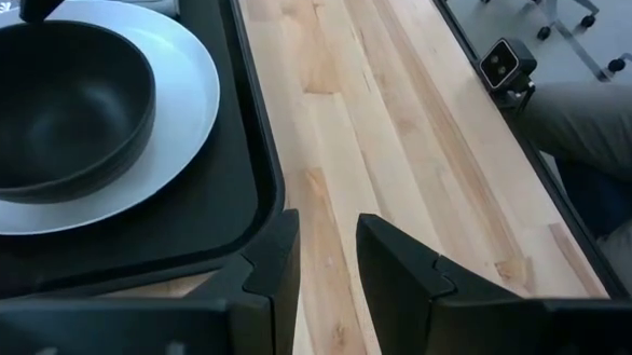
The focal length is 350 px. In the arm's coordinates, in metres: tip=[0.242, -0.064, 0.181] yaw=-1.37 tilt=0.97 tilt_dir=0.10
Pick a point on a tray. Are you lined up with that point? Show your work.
Tray: at (219, 182)
Going straight down, the gripper lands at: (277, 329)
Error right in the image: about -0.056 m
Error up in the image: about 0.116 m
Image right, in the arm's axes = (cos(yaw), sin(yaw)) = (cos(-1.37), sin(-1.37)) = (0.199, -0.980)
Image up, in the arm's axes = (-sin(yaw), cos(yaw)) = (0.980, 0.199)
Move = error right * image right + error up * image up = -0.056 * (0.199, -0.980) + 0.116 * (0.980, 0.199) = (0.103, 0.078) m
Goal = tip + move = (0.242, -0.064) + (0.103, 0.078) = (0.345, 0.014) m
Distance to move = sqrt(0.103^2 + 0.078^2) = 0.129 m
Lined up (within 0.02 m)? 0.129 >= 0.02, so no
